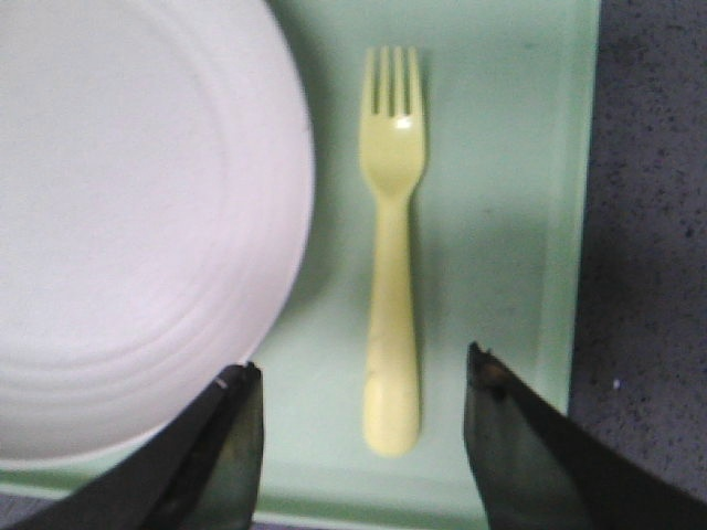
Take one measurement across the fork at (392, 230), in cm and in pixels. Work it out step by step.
True span ~ 15.7 cm
Endpoints: (392, 48), (392, 456)
Span in the image = 456 - 48 = 408 px
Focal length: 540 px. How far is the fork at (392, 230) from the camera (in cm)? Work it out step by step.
Depth = focal length * true span / span in the image = 540 * 15.7 / 408 = 20.8 cm
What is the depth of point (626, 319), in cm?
21.3
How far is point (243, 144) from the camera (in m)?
0.214
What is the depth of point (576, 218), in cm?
20.7
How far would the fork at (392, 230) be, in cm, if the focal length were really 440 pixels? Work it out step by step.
Depth = focal length * true span / span in the image = 440 * 15.7 / 408 = 16.9 cm
